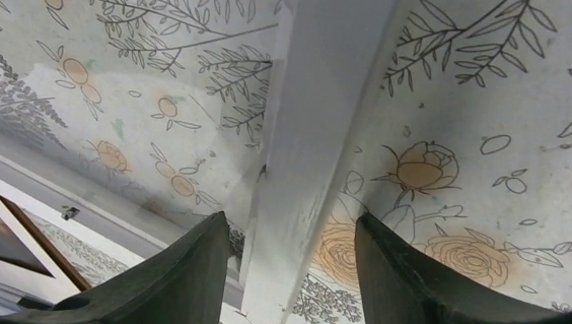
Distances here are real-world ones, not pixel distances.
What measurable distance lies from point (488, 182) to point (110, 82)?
5.28 inches

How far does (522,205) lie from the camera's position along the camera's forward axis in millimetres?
116

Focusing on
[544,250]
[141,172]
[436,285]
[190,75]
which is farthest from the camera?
[141,172]

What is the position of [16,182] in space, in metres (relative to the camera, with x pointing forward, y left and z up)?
(0.212, 0.130, -0.010)

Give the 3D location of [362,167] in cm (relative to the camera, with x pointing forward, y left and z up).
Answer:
(13.4, -2.3, -0.2)

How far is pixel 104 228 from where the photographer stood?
7.99 inches

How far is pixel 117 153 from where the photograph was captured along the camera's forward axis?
0.641ft

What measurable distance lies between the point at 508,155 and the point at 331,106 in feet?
0.154

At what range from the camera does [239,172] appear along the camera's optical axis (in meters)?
0.164

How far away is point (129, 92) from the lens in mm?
163

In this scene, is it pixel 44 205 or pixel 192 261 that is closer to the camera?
pixel 192 261

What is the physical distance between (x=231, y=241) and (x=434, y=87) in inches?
4.78

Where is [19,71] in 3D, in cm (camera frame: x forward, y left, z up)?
(18.9, 11.4, 3.9)

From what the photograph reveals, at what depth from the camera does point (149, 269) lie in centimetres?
9.6

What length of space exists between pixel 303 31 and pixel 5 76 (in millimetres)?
165

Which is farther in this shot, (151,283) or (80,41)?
(80,41)

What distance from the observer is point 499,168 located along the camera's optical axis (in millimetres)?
113

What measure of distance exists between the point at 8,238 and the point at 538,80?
393 millimetres

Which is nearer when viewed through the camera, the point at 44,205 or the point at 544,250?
the point at 544,250

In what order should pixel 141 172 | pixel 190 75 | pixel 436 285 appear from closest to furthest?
pixel 436 285 < pixel 190 75 < pixel 141 172

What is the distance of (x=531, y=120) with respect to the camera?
0.101 meters

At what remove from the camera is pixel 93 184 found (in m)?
0.222

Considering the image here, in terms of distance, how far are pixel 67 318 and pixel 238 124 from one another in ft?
0.302
